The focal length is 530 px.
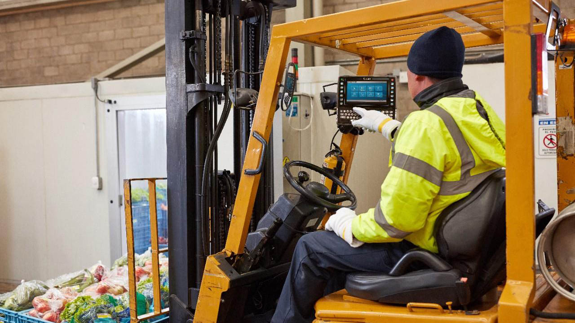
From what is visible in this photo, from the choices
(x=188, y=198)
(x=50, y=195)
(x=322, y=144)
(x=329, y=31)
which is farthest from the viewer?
(x=50, y=195)

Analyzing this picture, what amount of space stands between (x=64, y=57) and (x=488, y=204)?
10776mm

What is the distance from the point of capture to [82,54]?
1104cm

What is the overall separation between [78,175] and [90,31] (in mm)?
4524

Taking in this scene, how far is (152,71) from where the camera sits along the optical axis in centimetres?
1046

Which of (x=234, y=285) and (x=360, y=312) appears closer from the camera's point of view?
(x=360, y=312)

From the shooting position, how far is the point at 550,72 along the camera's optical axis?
21.9ft

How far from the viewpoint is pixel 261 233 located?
2959mm

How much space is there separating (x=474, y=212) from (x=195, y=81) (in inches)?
80.9

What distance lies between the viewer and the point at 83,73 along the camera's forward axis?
36.1 ft

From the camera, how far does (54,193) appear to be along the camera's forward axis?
25.5 ft

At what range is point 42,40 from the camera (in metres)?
11.3

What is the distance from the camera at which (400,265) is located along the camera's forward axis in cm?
238

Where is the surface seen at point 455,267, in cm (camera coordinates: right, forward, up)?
(74, 234, -47)

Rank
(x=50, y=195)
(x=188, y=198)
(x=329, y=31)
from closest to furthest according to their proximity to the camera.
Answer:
(x=329, y=31)
(x=188, y=198)
(x=50, y=195)

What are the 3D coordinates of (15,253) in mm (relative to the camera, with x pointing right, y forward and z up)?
(-4171, 8133, -1415)

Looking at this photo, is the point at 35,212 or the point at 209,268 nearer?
the point at 209,268

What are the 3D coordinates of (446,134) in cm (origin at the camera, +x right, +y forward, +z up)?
(65, 218, 11)

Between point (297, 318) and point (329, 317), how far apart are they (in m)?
0.24

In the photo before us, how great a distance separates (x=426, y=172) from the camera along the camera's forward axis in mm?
2148

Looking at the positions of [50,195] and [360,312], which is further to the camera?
[50,195]

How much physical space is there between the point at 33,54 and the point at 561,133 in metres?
11.1

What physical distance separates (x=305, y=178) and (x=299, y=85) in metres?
3.07
